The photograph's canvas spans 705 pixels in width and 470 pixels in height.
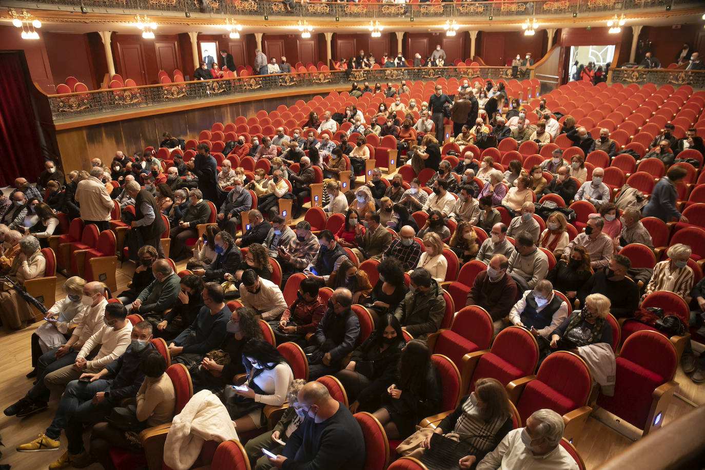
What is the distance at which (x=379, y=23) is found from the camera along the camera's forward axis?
2084cm

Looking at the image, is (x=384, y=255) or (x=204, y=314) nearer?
(x=204, y=314)

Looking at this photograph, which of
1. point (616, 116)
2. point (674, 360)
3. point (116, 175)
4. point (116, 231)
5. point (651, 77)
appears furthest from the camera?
point (651, 77)

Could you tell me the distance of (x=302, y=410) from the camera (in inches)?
127

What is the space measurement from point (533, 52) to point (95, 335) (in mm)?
24129

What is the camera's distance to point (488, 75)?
2067 cm

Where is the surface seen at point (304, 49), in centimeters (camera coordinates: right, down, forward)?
(-221, -845, 2203)

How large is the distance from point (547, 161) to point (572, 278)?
3972mm

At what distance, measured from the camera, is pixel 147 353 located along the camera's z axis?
11.5ft

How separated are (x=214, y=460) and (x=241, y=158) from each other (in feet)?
27.0

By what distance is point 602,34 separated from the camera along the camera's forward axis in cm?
1959

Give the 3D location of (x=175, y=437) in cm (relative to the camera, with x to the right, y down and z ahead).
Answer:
(-115, 131, 314)

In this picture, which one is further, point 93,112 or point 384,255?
point 93,112

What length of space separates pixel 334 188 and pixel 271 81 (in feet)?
37.0

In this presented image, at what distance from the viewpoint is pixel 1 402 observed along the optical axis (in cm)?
464

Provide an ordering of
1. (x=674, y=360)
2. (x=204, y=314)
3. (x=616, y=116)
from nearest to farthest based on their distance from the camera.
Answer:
1. (x=674, y=360)
2. (x=204, y=314)
3. (x=616, y=116)

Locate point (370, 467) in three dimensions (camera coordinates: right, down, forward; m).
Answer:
(0.11, 1.43, 2.99)

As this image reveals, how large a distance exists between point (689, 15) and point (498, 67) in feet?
21.7

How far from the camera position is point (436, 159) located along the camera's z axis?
8750 millimetres

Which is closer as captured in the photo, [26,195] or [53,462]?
[53,462]

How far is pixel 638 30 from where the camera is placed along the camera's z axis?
1883 centimetres

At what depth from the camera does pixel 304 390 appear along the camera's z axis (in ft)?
9.80

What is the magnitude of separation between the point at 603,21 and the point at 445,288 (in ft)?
58.8
